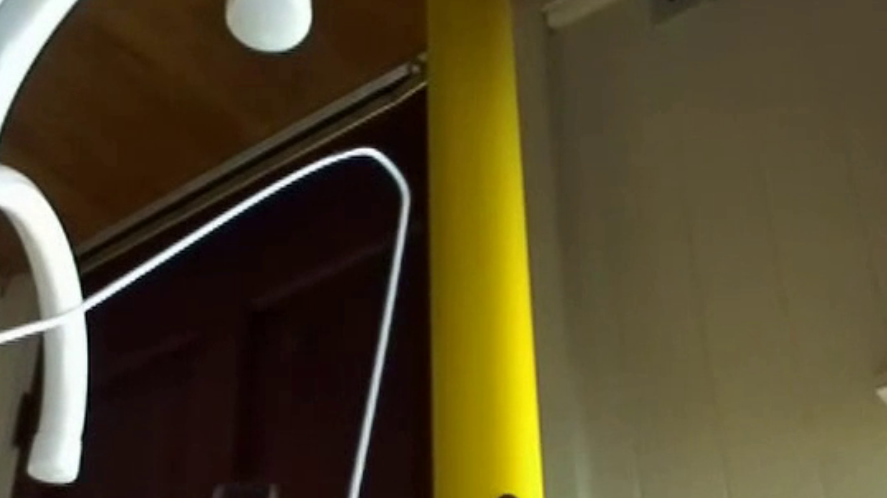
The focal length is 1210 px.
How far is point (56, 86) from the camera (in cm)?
181.2
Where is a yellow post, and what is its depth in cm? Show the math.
Position in the image: (483, 378)
Endpoints: (430, 242), (526, 239)
Size in pixels = √((526 − 430)² + (242 − 239)²) = 96 px
Physical size ≈ 6.3 cm
Distance = focal length × physical size ÷ size in pixels = 1210 × 6.3 ÷ 96 = 79.4 cm
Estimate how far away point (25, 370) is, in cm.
205.9
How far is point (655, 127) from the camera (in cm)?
137.8
